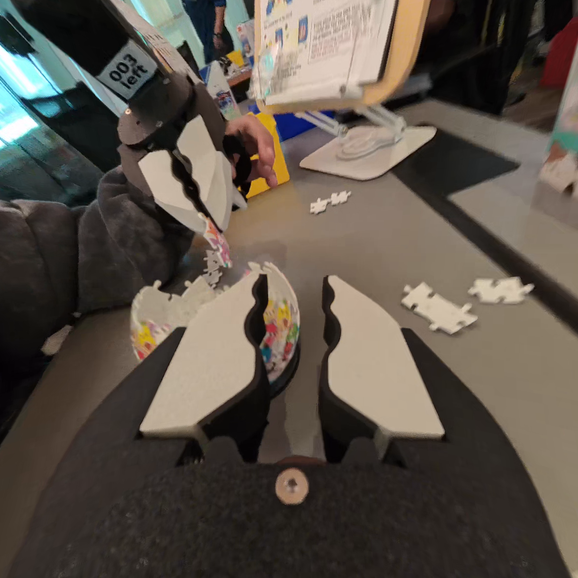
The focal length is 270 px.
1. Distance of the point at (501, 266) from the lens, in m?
About 0.244 meters
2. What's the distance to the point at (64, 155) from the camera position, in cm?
About 387.7 centimeters
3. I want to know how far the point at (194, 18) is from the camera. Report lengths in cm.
About 296.8 centimeters
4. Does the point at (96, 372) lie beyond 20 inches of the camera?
Nope
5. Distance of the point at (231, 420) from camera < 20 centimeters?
Yep
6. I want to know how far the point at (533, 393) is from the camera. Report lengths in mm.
About 170 millimeters
